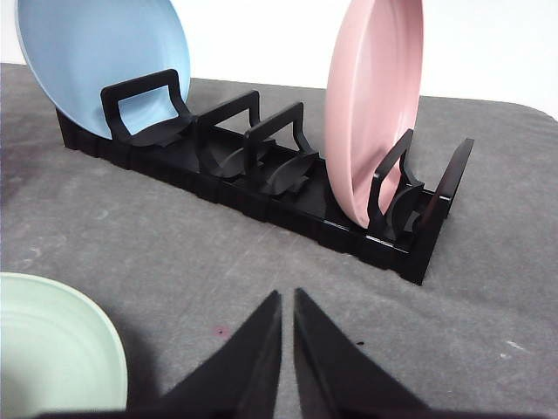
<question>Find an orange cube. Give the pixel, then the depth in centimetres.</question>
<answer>I don't see the orange cube anywhere in the frame.</answer>
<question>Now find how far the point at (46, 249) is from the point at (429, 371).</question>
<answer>28.5cm.</answer>
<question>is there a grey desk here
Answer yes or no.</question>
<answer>Yes.</answer>
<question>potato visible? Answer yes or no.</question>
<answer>No.</answer>
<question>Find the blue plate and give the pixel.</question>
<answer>(100, 52)</answer>
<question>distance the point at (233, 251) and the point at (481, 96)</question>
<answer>58.8cm.</answer>
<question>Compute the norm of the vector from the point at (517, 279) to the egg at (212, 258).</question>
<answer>This photo doesn't show any egg.</answer>
